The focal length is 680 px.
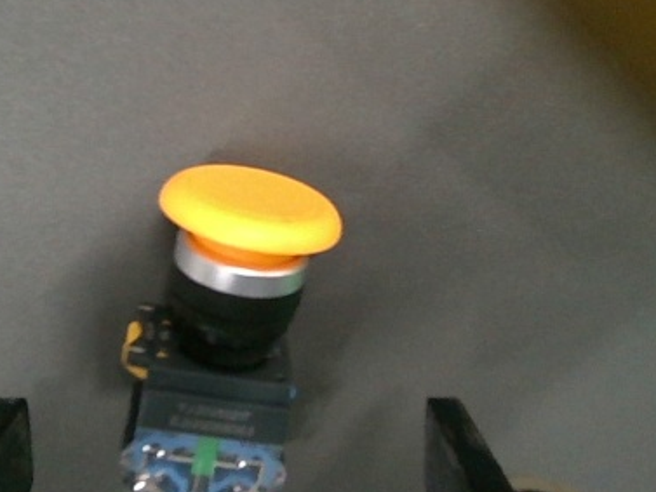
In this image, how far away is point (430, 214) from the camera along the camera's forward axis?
173 millimetres

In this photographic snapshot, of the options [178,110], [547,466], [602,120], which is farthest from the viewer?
[547,466]

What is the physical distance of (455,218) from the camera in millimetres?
174

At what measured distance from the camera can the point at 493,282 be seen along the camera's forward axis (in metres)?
0.182

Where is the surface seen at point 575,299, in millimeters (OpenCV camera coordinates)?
(65, 14, 189)

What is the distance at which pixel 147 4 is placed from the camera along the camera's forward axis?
5.60 inches

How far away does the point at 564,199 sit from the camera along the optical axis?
0.178m

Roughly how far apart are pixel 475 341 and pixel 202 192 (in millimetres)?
89

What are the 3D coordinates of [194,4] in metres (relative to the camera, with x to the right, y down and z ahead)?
(-0.030, -0.054, 0.144)

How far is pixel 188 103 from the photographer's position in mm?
152

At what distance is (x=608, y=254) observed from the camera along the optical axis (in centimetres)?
18.6

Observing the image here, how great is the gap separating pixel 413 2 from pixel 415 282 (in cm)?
7.0

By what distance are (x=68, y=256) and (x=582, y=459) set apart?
155 millimetres

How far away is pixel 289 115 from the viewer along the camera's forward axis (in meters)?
0.157

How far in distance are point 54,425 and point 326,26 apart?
0.122 m

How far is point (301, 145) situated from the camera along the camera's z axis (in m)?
0.160

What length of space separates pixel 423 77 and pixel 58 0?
85mm

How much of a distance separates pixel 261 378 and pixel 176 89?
0.068m

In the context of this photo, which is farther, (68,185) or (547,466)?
(547,466)

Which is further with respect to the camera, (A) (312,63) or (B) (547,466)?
(B) (547,466)

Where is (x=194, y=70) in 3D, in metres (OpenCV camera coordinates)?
(-0.031, -0.040, 0.149)

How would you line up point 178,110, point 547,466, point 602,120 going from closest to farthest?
point 178,110, point 602,120, point 547,466

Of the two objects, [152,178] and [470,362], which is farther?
[470,362]
